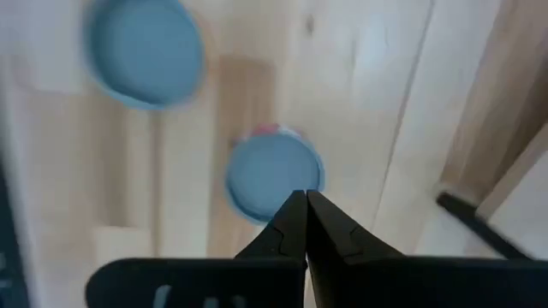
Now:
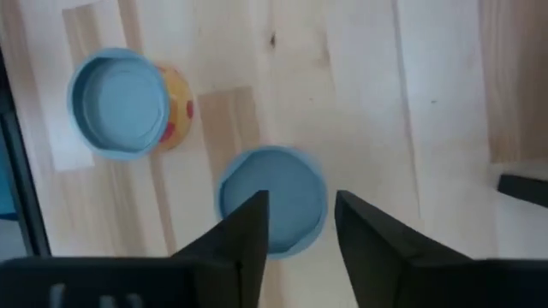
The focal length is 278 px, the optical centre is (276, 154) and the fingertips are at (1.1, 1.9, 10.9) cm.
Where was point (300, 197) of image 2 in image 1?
[297, 180]
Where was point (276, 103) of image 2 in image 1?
[295, 87]
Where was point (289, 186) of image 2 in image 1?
[291, 170]
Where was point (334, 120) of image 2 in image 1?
[340, 115]
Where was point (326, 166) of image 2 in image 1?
[320, 151]
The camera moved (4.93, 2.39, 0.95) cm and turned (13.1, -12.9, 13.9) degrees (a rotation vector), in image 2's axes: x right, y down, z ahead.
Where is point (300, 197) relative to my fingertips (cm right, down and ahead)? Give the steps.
Same point in image 1: (297, 180)
Lens distortion: small
Corrected for the turn = (297, 180) rotated by (-13.1, 12.9, -13.9) degrees = (379, 235)
Shift in x = 379 - 300 = 79 px
Pixels from centre = 379 - 276 = 103 px
Depth = (focal length * move right - pixels from centre * move ahead) / shift = (278 * 4.93 - 103 * 0.95) / 79 = (1370.54 - 97.85) / 79 = 1272.69 / 79 = 16.1 cm
Right of the camera = (x - centre x) * depth / focal length = (300 - 276) * 16.1 / 278 = 1.4 cm
Down from the camera = (y - centre y) * depth / focal length = (197 - 154) * 16.1 / 278 = 2.5 cm
Offset = (right, down, depth) - fingertips = (1.4, 2.5, 16.1) - (1.1, 1.9, 10.9) = (0.3, 0.6, 5.2) cm
Would the fingertips close on that exact spot? no
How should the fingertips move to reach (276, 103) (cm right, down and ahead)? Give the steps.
Same point in image 1: (295, 87)
Lens distortion: small
Corrected for the turn = (295, 87) rotated by (-13.1, 12.9, -13.9) degrees = (349, 140)
Shift in x = 349 - 276 = 73 px
Pixels from centre = 349 - 276 = 73 px
Depth = (focal length * move right - pixels from centre * move ahead) / shift = (278 * 4.93 - 73 * 0.95) / 73 = (1370.54 - 69.35) / 73 = 1301.19 / 73 = 17.8 cm
Right of the camera = (x - centre x) * depth / focal length = (276 - 276) * 17.8 / 278 = 0.0 cm
Down from the camera = (y - centre y) * depth / focal length = (103 - 154) * 17.8 / 278 = -3.3 cm
Offset = (right, down, depth) - fingertips = (0.0, -3.3, 17.8) - (1.1, 1.9, 10.9) = (-1.1, -5.2, 6.9) cm
Would the fingertips close on that exact spot? no
